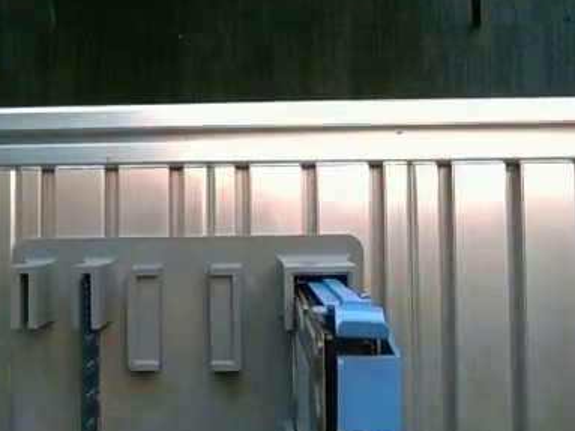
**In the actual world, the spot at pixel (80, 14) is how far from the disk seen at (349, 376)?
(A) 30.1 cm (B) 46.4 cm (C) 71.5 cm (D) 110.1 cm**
D

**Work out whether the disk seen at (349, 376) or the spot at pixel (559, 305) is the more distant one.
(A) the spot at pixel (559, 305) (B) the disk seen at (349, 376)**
A

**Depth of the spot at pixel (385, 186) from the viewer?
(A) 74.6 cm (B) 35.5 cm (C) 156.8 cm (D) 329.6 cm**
B

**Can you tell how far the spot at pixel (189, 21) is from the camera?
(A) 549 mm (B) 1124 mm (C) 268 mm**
B

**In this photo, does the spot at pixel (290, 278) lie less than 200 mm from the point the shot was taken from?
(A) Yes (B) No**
B

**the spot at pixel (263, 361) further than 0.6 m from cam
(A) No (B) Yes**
A

